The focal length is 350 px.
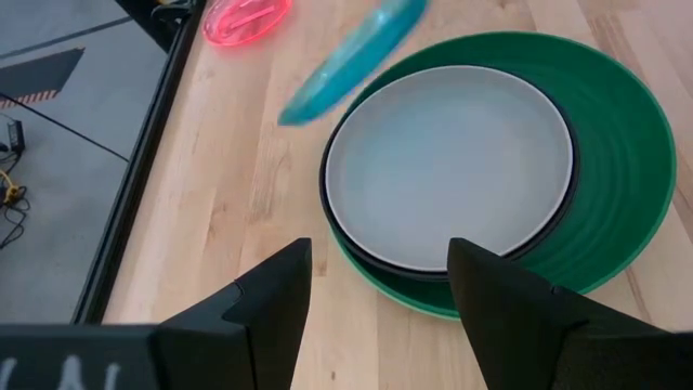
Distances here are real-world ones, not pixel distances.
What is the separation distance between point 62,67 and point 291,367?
3.399 metres

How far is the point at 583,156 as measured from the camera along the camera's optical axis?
0.266 metres

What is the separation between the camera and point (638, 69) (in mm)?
322

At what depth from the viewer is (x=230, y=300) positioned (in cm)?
6.6

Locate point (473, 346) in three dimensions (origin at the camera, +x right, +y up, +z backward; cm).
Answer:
(3.2, -3.8, -9.1)

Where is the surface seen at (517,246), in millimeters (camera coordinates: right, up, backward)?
(107, -31, -223)

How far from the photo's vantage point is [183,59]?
548 millimetres

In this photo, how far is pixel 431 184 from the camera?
0.290 meters

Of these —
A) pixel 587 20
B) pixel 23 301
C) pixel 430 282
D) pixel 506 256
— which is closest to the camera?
pixel 506 256

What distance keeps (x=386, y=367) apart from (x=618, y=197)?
0.207 metres

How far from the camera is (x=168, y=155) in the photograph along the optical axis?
18.12 inches

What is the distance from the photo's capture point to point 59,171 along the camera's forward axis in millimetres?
2015

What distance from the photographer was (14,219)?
1.929 m

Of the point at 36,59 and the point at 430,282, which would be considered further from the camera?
the point at 36,59

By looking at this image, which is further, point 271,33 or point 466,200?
point 271,33

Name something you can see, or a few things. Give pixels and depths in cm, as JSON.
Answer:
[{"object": "white plate", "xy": [449, 168], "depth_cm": 29.1}]

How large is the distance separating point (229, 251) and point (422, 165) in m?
0.216

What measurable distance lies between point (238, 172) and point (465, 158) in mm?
255
